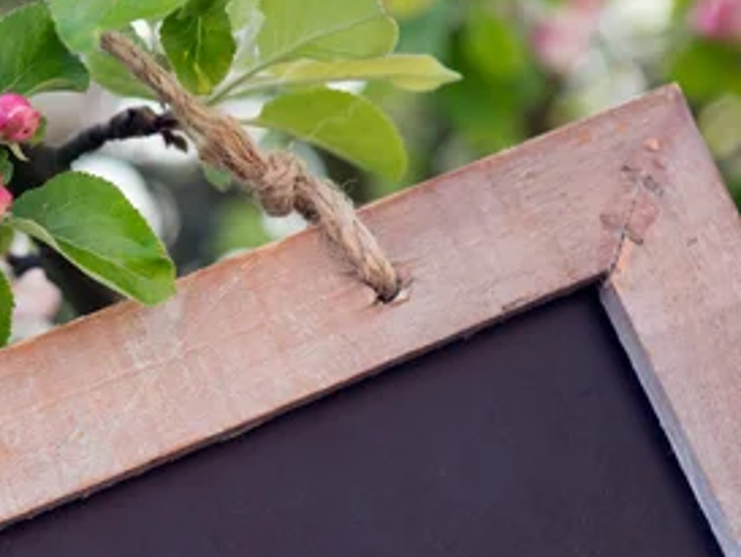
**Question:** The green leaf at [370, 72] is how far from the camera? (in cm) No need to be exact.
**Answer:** Approx. 63 cm

